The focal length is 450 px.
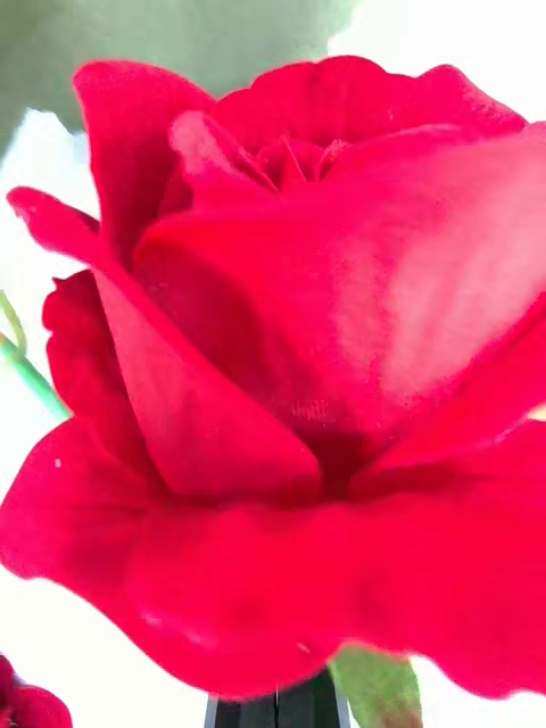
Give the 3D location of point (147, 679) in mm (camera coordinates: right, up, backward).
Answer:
(-39, -103, -145)

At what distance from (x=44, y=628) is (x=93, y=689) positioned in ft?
0.093

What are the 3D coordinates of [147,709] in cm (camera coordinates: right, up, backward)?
(-4.1, -11.7, -15.0)

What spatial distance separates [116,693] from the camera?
0.152 metres

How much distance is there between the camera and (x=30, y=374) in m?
0.120

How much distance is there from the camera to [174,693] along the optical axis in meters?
0.143

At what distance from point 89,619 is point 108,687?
3.1cm

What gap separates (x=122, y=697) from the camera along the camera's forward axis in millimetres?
152

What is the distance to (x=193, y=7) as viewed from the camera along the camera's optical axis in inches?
3.41

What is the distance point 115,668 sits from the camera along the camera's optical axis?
148mm

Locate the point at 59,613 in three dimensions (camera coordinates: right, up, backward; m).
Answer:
(-0.069, -0.082, -0.147)

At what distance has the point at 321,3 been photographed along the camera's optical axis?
0.083 metres

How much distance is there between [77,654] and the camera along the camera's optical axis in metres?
0.151

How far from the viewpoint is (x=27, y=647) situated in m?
0.157
